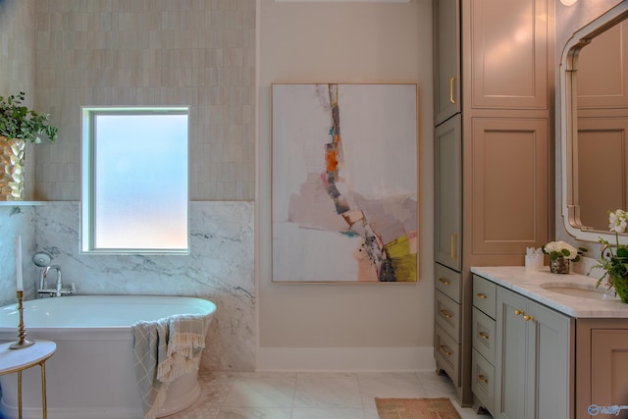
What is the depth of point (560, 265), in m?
2.01
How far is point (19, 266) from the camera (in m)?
1.88
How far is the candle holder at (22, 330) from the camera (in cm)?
189.9
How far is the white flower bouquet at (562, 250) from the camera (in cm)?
199.7
